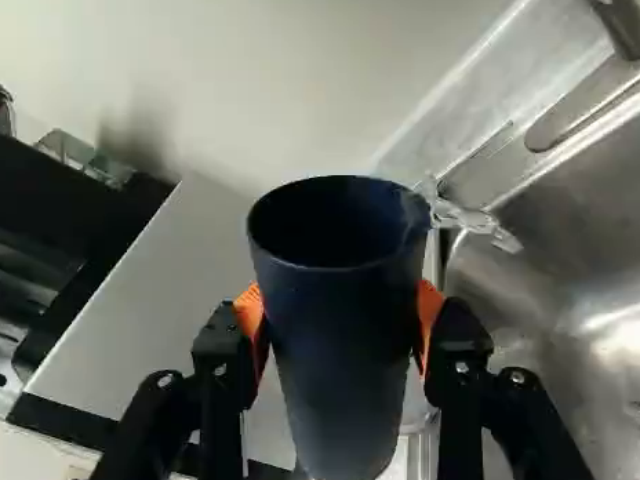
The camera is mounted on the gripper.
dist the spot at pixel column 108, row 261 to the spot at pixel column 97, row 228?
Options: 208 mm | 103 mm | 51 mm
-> 51 mm
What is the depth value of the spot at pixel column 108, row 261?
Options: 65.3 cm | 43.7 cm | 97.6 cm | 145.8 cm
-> 43.7 cm
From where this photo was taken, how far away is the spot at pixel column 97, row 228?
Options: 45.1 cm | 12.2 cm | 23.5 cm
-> 45.1 cm
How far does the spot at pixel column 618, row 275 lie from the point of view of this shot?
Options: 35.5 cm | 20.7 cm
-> 35.5 cm
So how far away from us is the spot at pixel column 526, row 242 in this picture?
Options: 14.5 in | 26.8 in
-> 14.5 in
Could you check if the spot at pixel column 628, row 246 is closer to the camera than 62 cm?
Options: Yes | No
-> Yes
